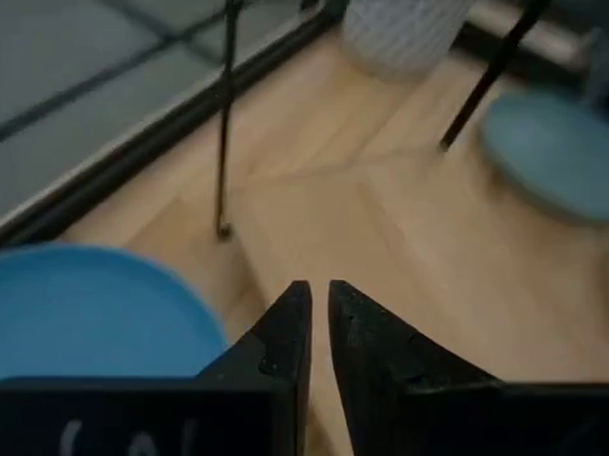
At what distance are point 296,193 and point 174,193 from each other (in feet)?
0.334

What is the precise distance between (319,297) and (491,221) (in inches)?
8.47

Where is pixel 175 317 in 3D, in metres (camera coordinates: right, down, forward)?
(-0.081, 0.056, 0.254)

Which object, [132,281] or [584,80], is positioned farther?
[584,80]

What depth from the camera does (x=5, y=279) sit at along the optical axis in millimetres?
237

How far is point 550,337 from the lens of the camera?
0.319 m

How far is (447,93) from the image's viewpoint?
1.640ft

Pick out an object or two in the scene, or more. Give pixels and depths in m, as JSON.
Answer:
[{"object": "blue plate", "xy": [46, 316], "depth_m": 0.240}]

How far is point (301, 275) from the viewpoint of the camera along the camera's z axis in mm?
255

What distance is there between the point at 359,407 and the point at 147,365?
19.6 cm

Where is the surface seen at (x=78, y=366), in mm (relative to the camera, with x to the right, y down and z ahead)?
(-131, 81, 231)

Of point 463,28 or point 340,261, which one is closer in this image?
point 340,261

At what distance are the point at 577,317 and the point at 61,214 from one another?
0.403m

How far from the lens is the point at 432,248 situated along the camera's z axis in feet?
0.957

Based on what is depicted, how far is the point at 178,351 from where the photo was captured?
0.803 ft

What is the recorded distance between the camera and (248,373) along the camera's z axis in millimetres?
60

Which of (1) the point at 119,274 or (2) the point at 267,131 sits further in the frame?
(2) the point at 267,131

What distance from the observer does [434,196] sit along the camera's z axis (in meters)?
0.322
